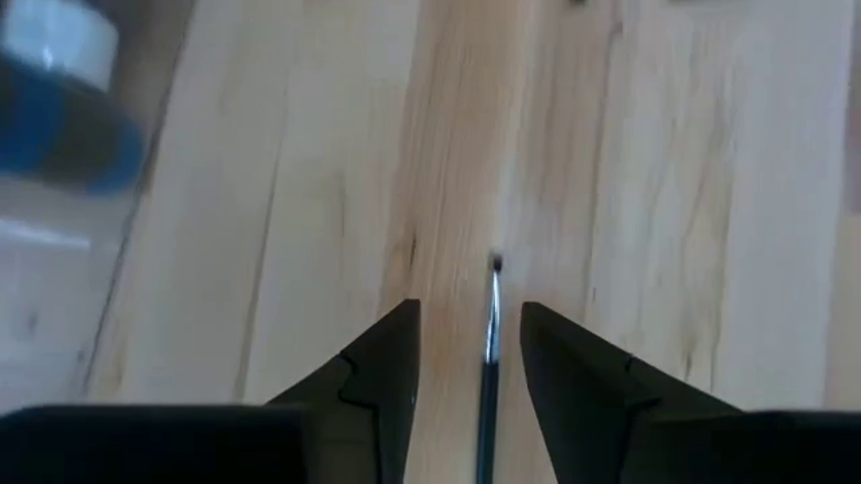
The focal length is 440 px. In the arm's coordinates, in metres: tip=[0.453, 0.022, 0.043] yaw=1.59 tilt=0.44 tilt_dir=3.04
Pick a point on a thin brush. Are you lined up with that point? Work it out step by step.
Thin brush: pixel (490, 335)
Going straight down, the gripper lands at: (450, 305)
Offset right in the image ≈ 0.015 m
Offset up in the image ≈ -0.010 m
Image right, in the arm's axes = (cos(yaw), sin(yaw)) = (cos(1.59), sin(1.59)) = (-0.019, 1.000)
Image up, in the arm's axes = (-sin(yaw), cos(yaw)) = (-1.000, -0.019)
Move = offset right · image right + offset up · image up = 0.015 · (-0.019, 1.000) + (-0.010) · (-1.000, -0.019) = (0.010, 0.015) m
Goal = tip + move = (0.453, 0.022) + (0.010, 0.015) = (0.463, 0.037) m
Length of the move = √(0.010² + 0.015²) = 0.018 m
Lined up (within 0.02 m)? 0.018 < 0.02, so yes
